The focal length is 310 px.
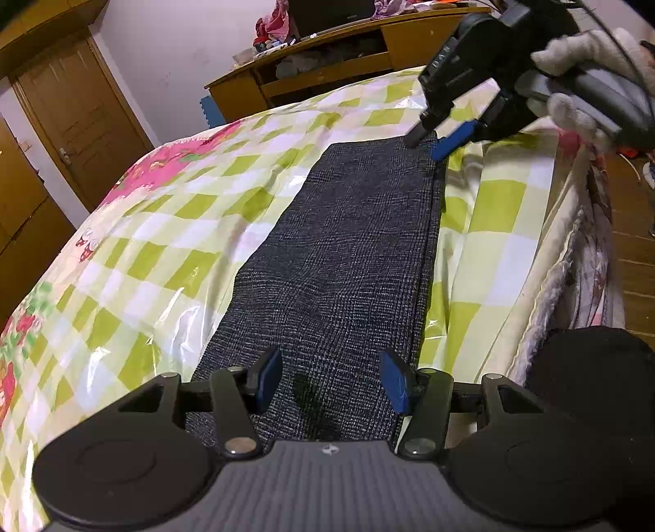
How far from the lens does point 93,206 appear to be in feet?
6.48

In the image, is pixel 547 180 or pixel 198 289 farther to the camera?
pixel 198 289

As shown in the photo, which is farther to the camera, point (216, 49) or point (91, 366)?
point (216, 49)

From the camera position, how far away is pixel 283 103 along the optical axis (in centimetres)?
115.5

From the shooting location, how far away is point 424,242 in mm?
205

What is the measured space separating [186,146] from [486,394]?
980mm

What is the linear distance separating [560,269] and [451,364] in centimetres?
8.4

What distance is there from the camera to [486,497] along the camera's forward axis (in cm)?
4.1

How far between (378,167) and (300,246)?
0.13 meters

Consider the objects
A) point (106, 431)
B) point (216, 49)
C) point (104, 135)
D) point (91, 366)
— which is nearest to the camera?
point (106, 431)

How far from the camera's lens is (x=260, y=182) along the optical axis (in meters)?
0.36

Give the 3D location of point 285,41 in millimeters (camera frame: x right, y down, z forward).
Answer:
(-207, -1178, 1137)

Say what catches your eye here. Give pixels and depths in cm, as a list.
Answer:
- glossy green-and-white checked cover (172, 229): 36.0 cm
- dark grey woven pants (348, 254): 22.1 cm

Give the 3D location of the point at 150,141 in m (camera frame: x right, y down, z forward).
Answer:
(-1.694, -1.348, 2.321)

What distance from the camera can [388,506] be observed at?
43 millimetres

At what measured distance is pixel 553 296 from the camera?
125 mm

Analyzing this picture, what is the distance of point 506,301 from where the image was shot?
0.13 m

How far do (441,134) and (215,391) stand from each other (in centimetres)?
34.4
